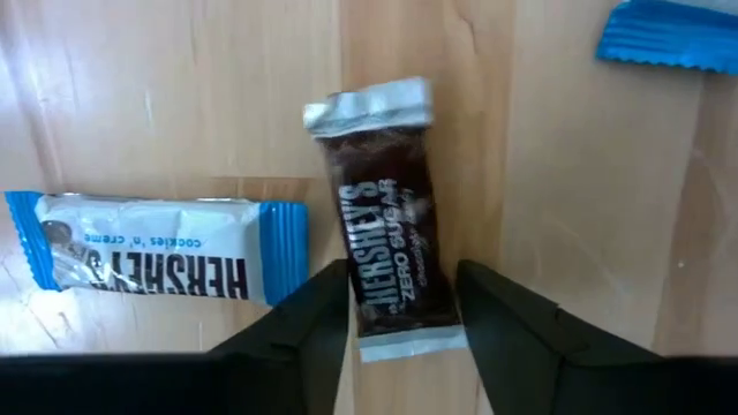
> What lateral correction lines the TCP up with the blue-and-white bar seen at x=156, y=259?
2.7 inches left to line up with the blue-and-white bar seen at x=156, y=259.
